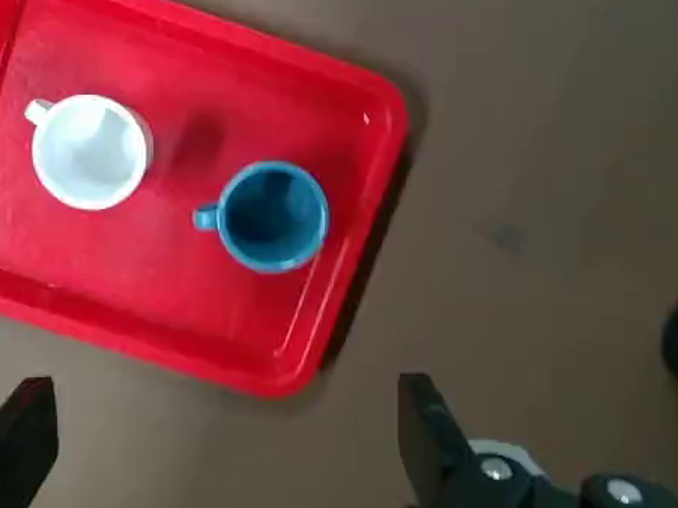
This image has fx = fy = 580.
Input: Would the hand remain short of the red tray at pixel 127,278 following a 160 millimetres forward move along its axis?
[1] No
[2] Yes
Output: [2]
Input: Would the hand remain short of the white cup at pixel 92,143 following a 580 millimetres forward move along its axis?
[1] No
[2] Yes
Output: [1]
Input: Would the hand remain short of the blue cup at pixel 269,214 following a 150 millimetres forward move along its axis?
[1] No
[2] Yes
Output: [2]
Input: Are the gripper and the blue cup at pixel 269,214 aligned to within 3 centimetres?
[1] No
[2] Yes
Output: [2]
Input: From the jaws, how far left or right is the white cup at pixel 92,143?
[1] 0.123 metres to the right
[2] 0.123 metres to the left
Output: [2]
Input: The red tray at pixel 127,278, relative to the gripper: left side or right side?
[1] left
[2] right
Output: [1]
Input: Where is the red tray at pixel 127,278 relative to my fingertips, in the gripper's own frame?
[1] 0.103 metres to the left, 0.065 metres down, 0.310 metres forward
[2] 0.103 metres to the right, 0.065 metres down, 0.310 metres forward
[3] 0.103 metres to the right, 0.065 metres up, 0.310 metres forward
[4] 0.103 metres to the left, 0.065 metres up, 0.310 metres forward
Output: [1]
